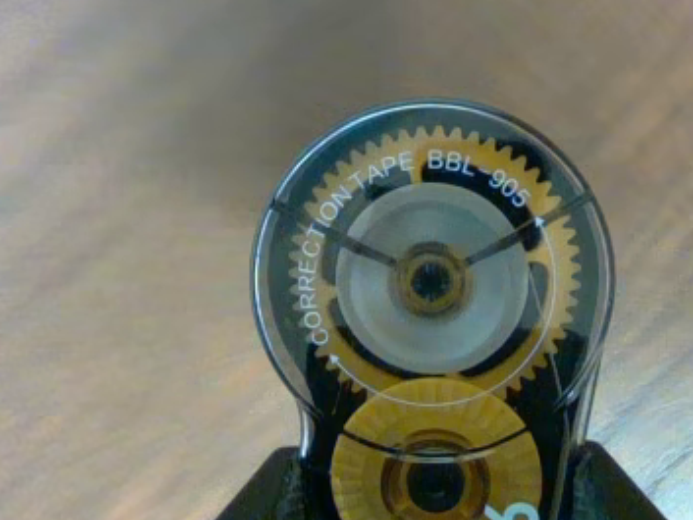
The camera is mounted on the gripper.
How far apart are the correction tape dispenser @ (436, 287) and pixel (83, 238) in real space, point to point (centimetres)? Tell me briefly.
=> The segment joining the correction tape dispenser @ (436, 287) and pixel (83, 238) has a length of 13.2 centimetres.
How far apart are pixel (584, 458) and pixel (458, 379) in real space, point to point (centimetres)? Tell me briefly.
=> The segment joining pixel (584, 458) and pixel (458, 379) has a length of 2.0 centimetres.
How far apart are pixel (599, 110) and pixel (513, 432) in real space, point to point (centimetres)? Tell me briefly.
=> The segment joining pixel (599, 110) and pixel (513, 432) has a length of 10.3 centimetres.
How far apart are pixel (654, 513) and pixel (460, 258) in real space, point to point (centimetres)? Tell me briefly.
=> The segment joining pixel (654, 513) and pixel (460, 258) has a length of 3.9 centimetres.
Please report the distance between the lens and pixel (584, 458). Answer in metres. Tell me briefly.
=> In camera coordinates, pixel (584, 458) has a depth of 0.082 metres.
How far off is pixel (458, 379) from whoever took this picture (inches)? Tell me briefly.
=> The camera sees pixel (458, 379) at a depth of 3.3 inches.
